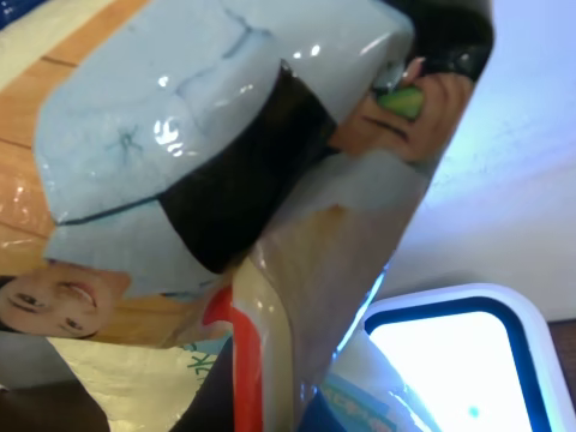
Depth estimate for pixel 454,346, please. It's about 17.3 cm away.
Please tell me the depth of the white scanner seen at 454,348 as seen from the camera. 17.3 cm, roughly.
Please compute the straight-line distance between the white scanner seen at 454,348 and pixel 421,301. Around 2.5 cm.
How long would a straight line from pixel 454,346 to pixel 481,150 be? It comes to 8.8 cm.
Does pixel 520,334 fall at a range of less than 10 cm from the camera? Return a boolean. False
Which object, pixel 484,306 or pixel 552,243, has more distance to the camera? Pixel 552,243, it's more distant.
Is pixel 421,301 more in the foreground than pixel 539,329? Return a boolean. False
